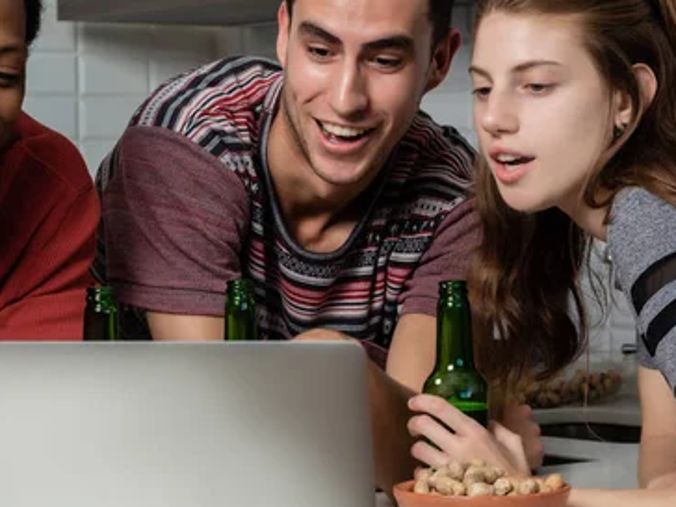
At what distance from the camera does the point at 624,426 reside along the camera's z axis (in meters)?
2.39

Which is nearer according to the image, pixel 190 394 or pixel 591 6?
pixel 190 394

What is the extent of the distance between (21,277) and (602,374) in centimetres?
99

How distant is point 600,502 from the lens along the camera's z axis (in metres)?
1.51

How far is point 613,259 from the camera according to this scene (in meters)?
1.56

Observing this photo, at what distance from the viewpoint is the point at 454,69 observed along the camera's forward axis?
3282mm

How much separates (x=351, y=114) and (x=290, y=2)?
0.21 meters

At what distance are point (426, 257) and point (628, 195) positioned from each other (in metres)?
0.64

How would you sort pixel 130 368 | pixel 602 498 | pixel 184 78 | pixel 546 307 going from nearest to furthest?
pixel 130 368
pixel 602 498
pixel 546 307
pixel 184 78

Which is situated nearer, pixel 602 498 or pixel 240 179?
pixel 602 498

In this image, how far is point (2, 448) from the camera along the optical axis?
3.96ft

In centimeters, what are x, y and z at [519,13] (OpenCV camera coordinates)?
(17, -22, 163)

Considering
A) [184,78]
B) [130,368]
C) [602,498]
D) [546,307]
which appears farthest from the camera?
[184,78]

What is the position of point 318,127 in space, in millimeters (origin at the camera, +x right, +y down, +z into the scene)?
(-23, -147, 2057)

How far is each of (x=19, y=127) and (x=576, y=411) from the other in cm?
90

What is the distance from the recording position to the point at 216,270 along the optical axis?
2.09 meters

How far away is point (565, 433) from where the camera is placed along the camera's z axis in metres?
2.37

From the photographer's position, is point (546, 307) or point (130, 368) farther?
point (546, 307)

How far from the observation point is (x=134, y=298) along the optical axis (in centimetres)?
215

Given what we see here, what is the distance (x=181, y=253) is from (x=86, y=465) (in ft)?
3.08

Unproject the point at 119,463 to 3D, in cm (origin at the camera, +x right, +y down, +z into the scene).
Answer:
(-15, 14, 118)

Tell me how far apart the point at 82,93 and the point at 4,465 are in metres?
2.54

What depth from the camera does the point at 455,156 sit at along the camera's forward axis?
7.52 ft
